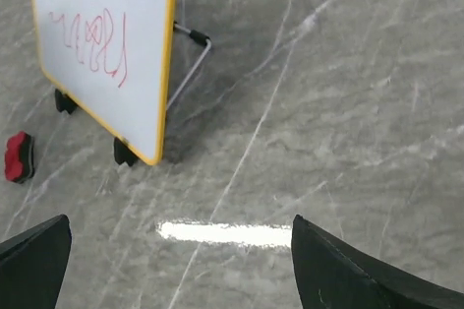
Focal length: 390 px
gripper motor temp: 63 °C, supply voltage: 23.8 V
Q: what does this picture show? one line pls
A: A wrist-camera view of a grey marbled surface with a small yellow-edged whiteboard, a red and black item and two dark gripper fingers.
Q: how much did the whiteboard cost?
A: Can't tell the whiteboard's price from the photo.
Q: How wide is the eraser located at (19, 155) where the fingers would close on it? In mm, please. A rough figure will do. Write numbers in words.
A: Forty-one millimetres.
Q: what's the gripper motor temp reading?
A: 63 °C
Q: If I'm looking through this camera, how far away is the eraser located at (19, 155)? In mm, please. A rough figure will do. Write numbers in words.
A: Five hundred thirty-three millimetres.
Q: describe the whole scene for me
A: A small whiteboard with a yellow edge and red squiggles on it stands at the upper left of a grey marble-patterned surface, with a small red and black object to its left. Two dark gripper fingers come in from the bottom, with a bright white strip on the surface between them.
